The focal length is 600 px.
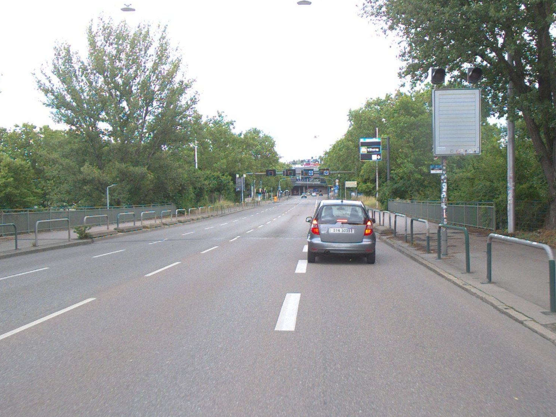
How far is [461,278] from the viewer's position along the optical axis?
11426mm

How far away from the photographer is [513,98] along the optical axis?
62.2ft

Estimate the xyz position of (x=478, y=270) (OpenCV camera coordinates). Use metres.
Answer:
(4.24, 1.25, 12.54)

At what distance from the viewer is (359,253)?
14.3m

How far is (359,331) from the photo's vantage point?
7.09 m

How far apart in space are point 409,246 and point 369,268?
5.50 m

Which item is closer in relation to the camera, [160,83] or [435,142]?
[435,142]

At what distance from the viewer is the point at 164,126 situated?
56.4 meters

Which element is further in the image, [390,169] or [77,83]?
[390,169]

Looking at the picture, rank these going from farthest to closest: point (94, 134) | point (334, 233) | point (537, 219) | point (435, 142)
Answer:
point (94, 134) → point (537, 219) → point (435, 142) → point (334, 233)

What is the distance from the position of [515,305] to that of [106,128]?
5866 centimetres

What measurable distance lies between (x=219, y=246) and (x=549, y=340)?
15.3 m

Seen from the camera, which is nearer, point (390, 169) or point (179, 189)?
point (179, 189)

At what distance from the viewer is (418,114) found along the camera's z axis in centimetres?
5962

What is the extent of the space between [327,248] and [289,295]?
180 inches

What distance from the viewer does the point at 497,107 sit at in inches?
739

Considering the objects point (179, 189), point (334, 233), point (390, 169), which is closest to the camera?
point (334, 233)

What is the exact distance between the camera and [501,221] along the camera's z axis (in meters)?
24.2

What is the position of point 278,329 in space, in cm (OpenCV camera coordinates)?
(1, 138, 724)

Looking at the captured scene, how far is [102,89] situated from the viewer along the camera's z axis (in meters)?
52.8

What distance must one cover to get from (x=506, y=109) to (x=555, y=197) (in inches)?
156

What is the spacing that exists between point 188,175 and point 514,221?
42.7 meters

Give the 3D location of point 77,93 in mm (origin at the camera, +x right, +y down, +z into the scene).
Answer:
(-16983, -9280, 51660)
